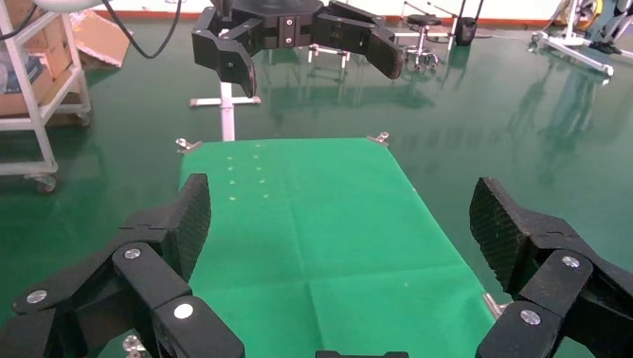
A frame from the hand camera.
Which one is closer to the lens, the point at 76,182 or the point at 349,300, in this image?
Closer: the point at 349,300

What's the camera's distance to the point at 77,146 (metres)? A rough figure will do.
It's about 2.3 metres away.

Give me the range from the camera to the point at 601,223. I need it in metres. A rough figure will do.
Around 2.1 metres.

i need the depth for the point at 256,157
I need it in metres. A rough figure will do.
1.2 metres.

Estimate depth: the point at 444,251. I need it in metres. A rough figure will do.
0.9 metres from the camera.

